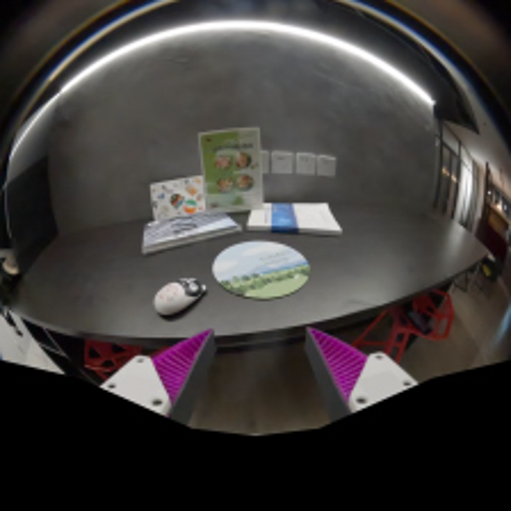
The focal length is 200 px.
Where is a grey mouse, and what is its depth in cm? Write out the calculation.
Pixel: (179, 295)
Endpoints: (174, 281), (184, 312)
Apparent size = √((184 − 174)² + (312 − 281)²) = 33 px
Actual size ≈ 5.7 cm
Distance = focal length × actual size ÷ apparent size = 200 × 5.7 ÷ 33 = 34.5 cm
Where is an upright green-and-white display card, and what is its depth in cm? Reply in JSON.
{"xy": [229, 167], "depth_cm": 65.7}
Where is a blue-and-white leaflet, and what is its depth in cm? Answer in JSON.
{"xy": [299, 220], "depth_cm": 64.1}
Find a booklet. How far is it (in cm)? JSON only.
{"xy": [188, 231], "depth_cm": 59.0}
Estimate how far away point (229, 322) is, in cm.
31.2
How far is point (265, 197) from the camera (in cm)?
81.2
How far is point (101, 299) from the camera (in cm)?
33.3
